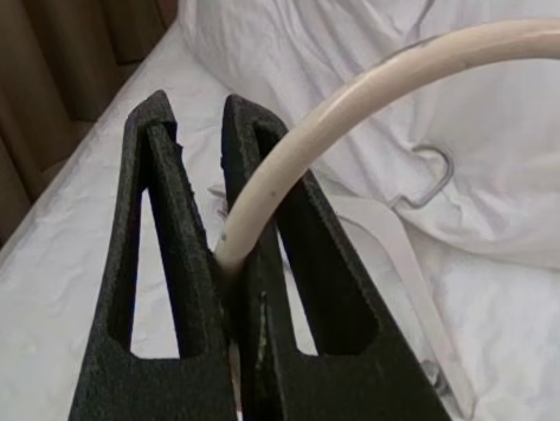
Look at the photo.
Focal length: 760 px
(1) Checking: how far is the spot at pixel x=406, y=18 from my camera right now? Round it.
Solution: 0.95 m
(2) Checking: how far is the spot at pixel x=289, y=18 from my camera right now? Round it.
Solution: 1.11 m
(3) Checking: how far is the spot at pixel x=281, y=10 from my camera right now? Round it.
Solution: 1.12 m
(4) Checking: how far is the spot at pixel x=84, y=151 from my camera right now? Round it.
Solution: 1.23 m
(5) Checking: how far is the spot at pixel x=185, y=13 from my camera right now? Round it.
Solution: 1.30 m
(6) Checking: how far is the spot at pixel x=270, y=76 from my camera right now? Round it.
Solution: 1.13 m
